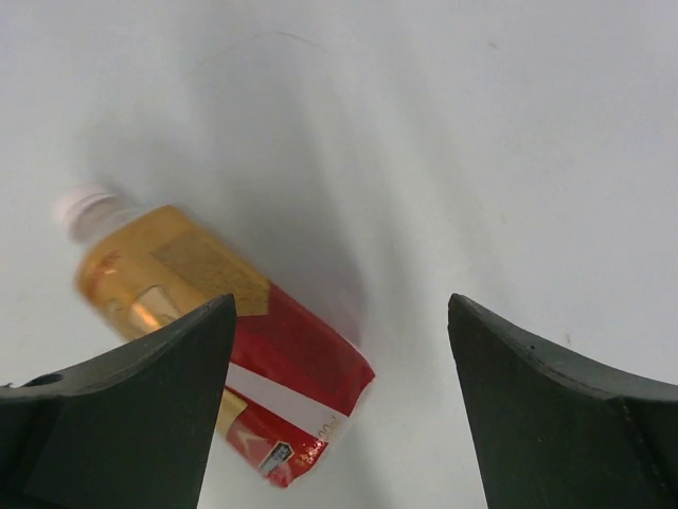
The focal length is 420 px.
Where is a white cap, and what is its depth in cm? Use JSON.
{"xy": [83, 195], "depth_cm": 25.4}
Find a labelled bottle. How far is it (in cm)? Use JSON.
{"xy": [154, 265], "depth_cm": 18.7}
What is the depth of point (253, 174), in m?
0.242
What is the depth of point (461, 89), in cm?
22.7
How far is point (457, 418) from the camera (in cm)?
22.9
